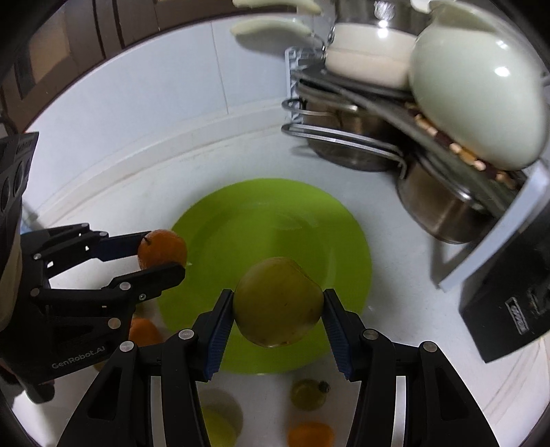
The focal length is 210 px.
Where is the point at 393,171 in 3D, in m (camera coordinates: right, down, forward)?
(0.185, -0.104, 0.294)

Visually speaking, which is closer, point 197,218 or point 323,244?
point 323,244

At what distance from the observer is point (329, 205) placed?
0.767 feet

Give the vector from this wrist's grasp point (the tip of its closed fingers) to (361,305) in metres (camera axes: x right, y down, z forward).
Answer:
(0.070, 0.023, 0.035)

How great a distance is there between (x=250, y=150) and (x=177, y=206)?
15.8 centimetres

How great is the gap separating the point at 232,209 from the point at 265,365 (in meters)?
0.178

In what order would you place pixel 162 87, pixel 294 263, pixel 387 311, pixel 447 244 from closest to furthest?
pixel 294 263 → pixel 387 311 → pixel 447 244 → pixel 162 87

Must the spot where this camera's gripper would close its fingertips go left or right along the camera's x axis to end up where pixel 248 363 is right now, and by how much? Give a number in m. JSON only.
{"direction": "left", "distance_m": 0.026}

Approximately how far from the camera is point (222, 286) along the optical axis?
0.658 ft

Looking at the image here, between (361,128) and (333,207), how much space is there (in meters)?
0.116

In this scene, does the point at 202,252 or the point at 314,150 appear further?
the point at 314,150

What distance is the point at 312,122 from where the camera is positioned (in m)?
0.266

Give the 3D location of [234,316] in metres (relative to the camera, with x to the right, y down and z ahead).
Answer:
(-0.024, 0.042, 0.105)

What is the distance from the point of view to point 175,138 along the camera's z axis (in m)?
0.335

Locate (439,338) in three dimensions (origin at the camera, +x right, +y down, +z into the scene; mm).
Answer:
(163, 104, 150)

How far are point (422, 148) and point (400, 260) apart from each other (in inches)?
5.17

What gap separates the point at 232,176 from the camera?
0.307 meters

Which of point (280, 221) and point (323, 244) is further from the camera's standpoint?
point (280, 221)

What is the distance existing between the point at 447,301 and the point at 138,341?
31.4cm

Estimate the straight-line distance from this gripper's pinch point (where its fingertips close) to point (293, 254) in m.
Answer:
0.090

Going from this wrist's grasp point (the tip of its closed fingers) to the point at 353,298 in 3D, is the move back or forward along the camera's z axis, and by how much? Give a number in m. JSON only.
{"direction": "forward", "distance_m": 0.042}

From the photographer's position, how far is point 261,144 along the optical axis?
1.172ft

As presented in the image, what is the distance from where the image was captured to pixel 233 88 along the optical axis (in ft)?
1.035

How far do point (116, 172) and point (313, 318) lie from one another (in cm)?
45.0

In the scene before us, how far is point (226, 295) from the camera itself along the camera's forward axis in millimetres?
108

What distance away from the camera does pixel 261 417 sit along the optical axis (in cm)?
12.9

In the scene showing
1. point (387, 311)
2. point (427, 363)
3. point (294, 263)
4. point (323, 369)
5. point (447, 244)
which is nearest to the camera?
point (427, 363)
